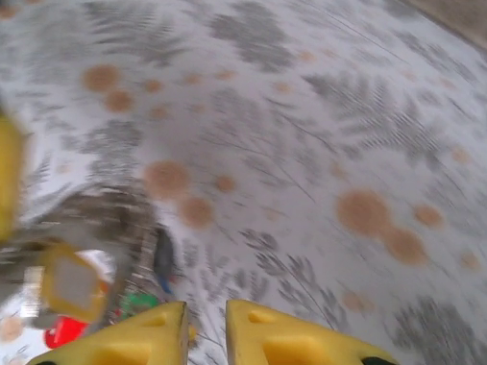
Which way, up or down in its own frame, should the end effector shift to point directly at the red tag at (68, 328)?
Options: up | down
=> down
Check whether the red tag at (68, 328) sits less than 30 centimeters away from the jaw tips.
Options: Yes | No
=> Yes
